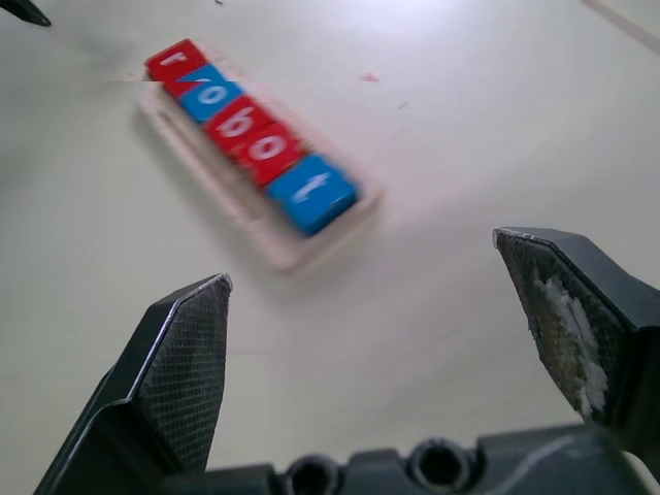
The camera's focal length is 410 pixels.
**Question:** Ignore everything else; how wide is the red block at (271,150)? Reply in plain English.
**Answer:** Side to side, the width of the red block at (271,150) is about 2.7 centimeters.

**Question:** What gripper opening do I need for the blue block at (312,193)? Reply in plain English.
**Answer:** From the image, the width of the blue block at (312,193) is estimated at 3.0 centimeters.

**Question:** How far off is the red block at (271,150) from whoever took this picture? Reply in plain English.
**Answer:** Seen from the camera, the red block at (271,150) lies at a depth of 18.4 centimeters.

